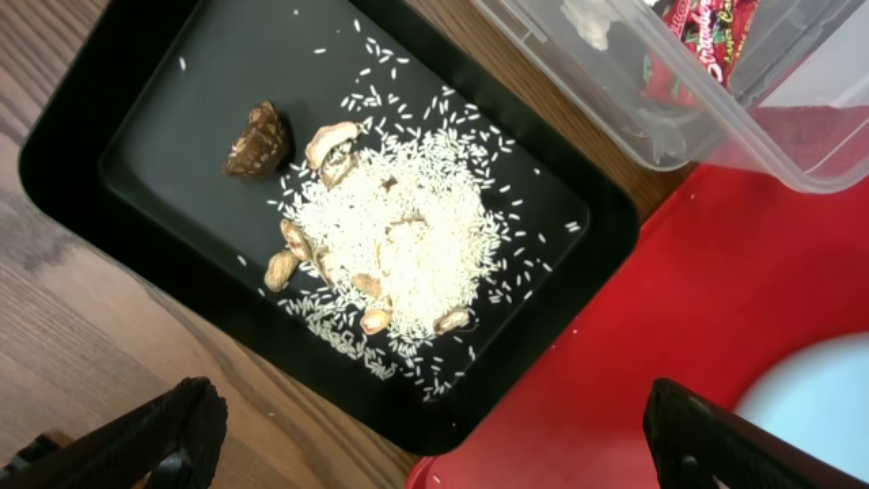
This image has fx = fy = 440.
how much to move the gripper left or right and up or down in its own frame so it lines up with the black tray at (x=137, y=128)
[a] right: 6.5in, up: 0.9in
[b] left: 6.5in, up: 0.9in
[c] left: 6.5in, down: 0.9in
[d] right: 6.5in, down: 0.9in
b
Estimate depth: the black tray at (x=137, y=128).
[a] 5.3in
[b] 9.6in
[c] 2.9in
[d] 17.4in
b
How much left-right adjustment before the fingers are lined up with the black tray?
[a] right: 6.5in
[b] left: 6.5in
b
